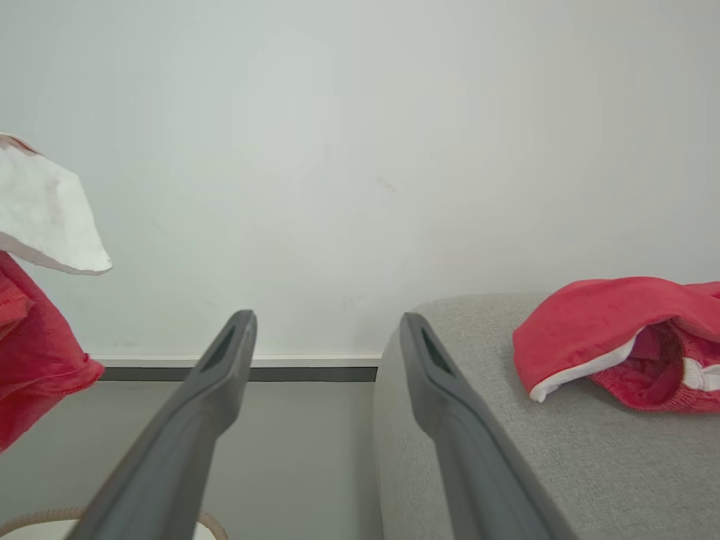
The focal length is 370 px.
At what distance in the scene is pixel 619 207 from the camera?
2.295 feet

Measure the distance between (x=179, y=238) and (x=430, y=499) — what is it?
60.8cm

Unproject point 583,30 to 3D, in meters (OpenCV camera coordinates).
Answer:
(0.335, -0.361, 0.587)

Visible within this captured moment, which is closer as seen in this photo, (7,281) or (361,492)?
(7,281)

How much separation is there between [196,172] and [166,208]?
90 millimetres

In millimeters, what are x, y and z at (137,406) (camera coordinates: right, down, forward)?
(-481, 293, 730)

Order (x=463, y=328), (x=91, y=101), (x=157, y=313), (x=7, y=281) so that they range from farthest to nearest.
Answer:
1. (x=157, y=313)
2. (x=91, y=101)
3. (x=463, y=328)
4. (x=7, y=281)

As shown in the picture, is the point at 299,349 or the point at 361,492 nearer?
the point at 361,492

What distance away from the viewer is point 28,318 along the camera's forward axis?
8.18 inches

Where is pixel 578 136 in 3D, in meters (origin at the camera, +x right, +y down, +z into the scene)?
(0.364, -0.223, 0.648)

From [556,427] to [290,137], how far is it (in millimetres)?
552

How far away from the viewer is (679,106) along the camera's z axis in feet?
2.08

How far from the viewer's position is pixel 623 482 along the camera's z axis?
0.23m

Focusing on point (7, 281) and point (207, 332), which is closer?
point (7, 281)

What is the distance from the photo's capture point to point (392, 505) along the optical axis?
13.57 inches

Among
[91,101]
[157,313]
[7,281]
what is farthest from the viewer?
[157,313]

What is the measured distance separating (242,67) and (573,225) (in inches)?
25.08

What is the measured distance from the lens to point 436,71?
59.8 centimetres

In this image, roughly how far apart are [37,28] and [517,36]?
28.89 inches

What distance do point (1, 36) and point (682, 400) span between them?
3.114 ft

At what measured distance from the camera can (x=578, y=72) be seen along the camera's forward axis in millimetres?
609

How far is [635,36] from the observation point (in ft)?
1.95

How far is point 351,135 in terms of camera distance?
24.60 inches
